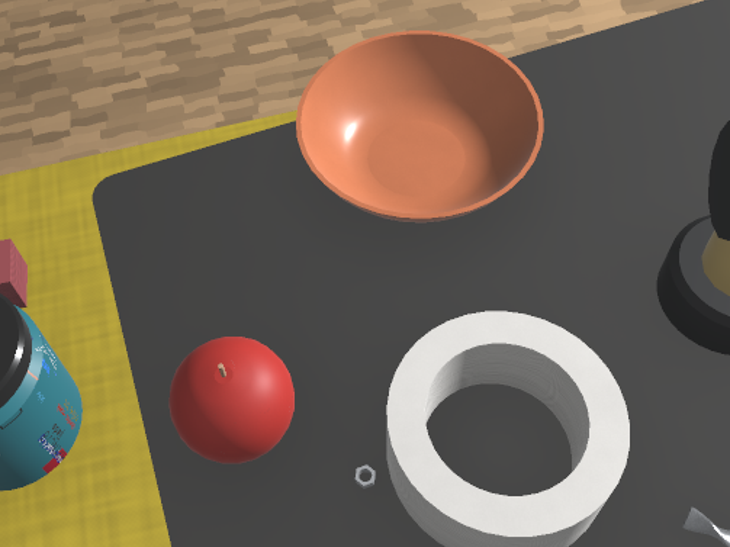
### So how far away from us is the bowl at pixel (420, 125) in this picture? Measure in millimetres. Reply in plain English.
Its depth is about 586mm.

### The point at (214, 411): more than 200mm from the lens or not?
Yep.

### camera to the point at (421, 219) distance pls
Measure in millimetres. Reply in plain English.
Somewhere near 507mm.

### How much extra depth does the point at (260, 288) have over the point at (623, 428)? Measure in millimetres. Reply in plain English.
Around 97mm deeper.

